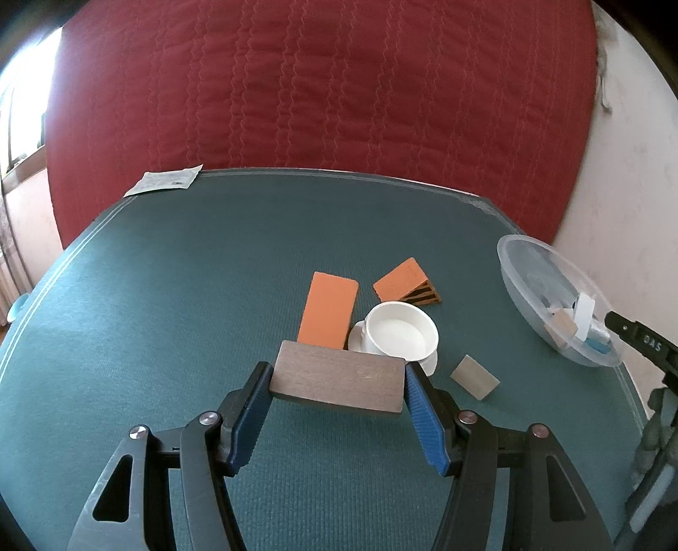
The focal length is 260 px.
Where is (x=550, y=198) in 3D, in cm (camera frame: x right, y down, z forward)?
(70.1, -32.7, 61.3)

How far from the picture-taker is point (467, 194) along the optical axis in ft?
1.661

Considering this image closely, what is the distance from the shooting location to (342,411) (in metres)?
0.103

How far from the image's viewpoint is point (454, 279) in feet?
0.827

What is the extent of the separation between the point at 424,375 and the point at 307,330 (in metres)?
0.081

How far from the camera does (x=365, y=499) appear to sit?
0.101m

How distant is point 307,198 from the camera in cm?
35.2

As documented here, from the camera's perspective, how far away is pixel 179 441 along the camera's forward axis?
63mm

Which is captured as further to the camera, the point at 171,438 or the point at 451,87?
the point at 451,87

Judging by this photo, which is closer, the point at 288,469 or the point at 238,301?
the point at 288,469

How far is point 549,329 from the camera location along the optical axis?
6.85 inches

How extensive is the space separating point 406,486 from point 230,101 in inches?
23.95

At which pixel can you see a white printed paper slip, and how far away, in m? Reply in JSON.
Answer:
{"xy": [165, 179], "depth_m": 0.368}

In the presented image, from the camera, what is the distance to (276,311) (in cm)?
18.8

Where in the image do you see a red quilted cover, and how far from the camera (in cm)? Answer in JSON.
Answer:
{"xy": [322, 85], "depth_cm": 39.1}

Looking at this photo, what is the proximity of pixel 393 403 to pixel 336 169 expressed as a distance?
52.2 cm

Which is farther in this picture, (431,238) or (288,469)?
(431,238)

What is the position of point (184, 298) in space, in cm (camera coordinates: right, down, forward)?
(-12.5, 0.1, 18.3)

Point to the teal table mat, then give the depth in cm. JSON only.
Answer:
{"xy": [169, 296], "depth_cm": 18.1}

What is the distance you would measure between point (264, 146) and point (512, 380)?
55.3 centimetres
